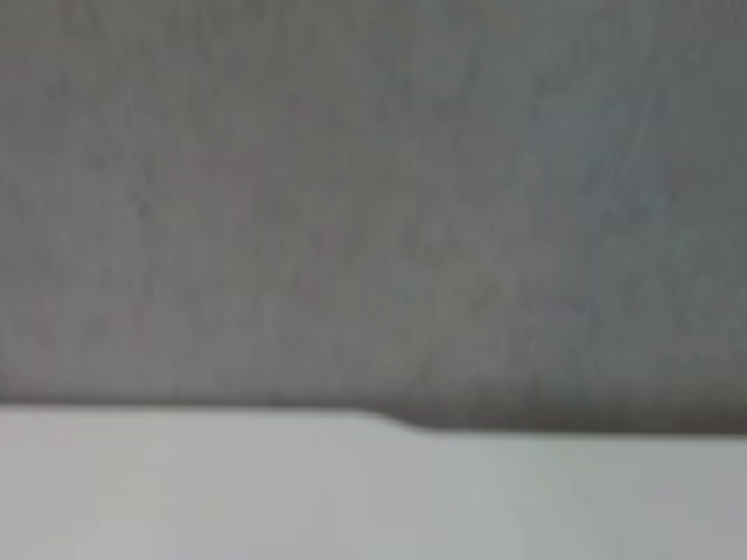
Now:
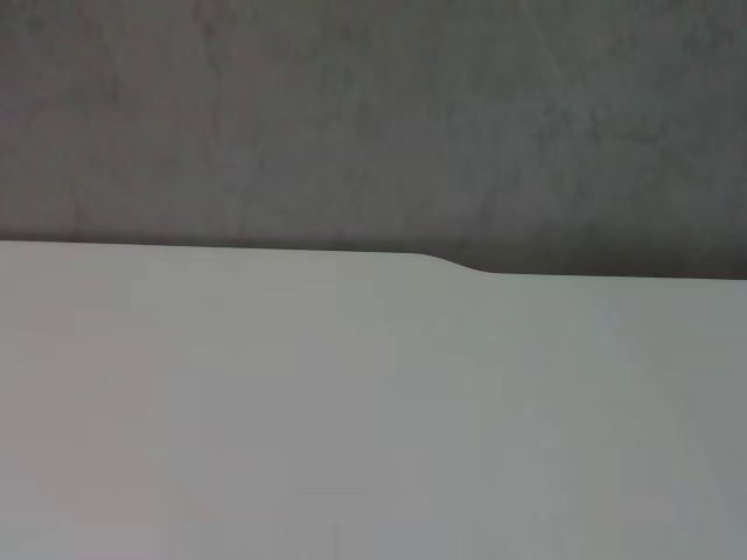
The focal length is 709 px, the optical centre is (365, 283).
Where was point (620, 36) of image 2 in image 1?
[536, 188]
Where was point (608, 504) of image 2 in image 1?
out of view
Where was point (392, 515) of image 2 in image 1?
out of view
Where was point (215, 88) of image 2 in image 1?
[138, 236]
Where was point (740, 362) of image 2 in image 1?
[675, 511]
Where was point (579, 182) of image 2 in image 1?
[507, 323]
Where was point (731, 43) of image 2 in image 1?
[643, 193]
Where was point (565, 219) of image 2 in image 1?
[496, 359]
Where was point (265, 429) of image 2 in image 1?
out of view
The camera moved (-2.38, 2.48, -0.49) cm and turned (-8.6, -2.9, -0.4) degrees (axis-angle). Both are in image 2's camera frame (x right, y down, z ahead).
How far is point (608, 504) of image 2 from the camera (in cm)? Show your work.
In image 1: out of view, so can't triangulate
Depth ≈ 34.2 cm
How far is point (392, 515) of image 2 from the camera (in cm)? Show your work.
In image 1: out of view, so can't triangulate
Depth ≈ 32.3 cm
